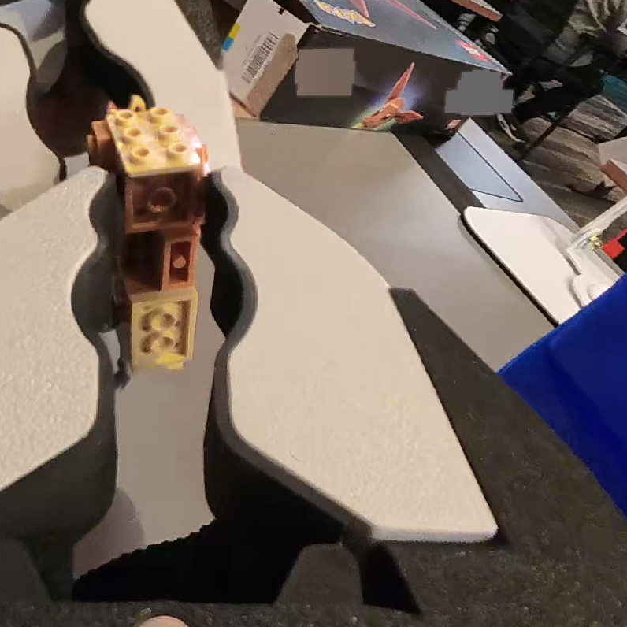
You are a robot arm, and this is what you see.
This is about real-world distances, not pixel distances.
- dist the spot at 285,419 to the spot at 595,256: 55.7 centimetres
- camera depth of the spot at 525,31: 368.2 centimetres
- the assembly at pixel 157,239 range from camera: 13.7 centimetres
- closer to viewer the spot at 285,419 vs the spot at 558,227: the spot at 285,419
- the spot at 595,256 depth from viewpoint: 58.5 centimetres
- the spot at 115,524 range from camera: 18.1 centimetres
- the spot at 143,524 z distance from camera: 18.7 centimetres
